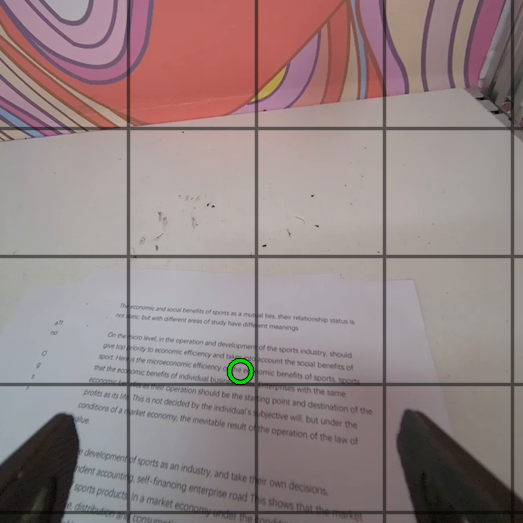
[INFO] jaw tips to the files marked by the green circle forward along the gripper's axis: 7.1 cm
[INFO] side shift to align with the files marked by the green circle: Right: 0.4 cm
